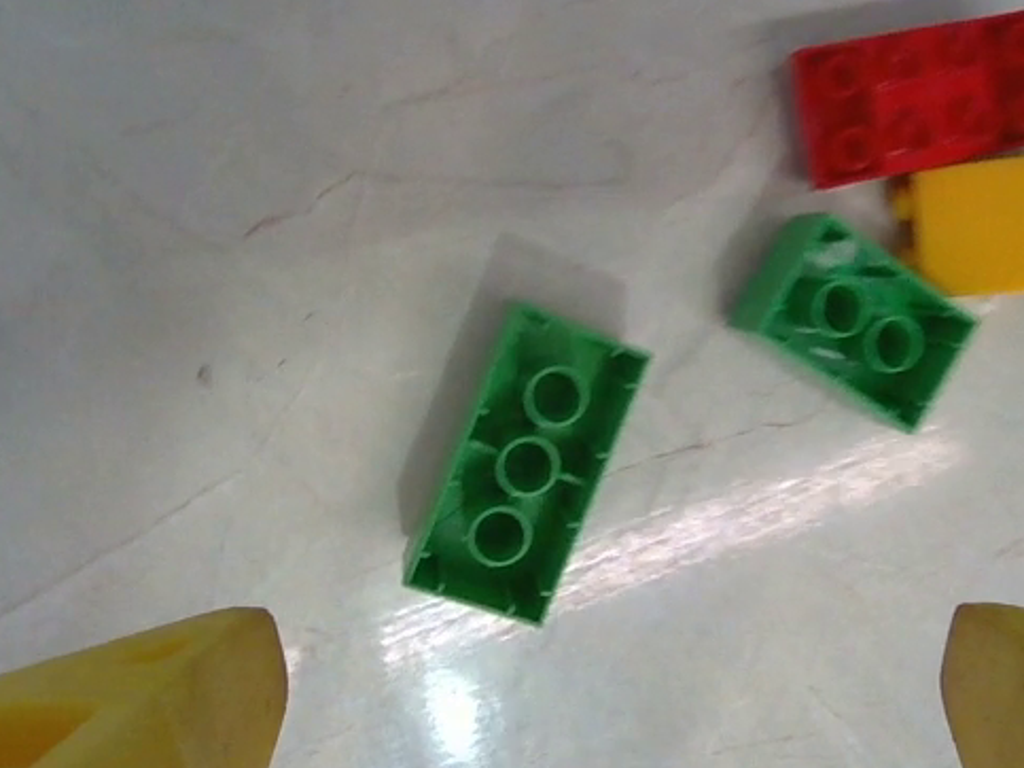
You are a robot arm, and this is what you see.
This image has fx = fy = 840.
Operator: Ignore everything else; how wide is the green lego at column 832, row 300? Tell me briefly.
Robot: 0.031 meters or so.
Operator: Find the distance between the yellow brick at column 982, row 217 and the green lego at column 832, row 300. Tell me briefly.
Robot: Just about 0.040 meters.
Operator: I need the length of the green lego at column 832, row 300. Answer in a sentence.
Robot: It comes to about 0.050 meters.
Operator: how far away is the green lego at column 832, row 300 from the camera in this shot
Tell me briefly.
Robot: 0.197 meters from the camera.
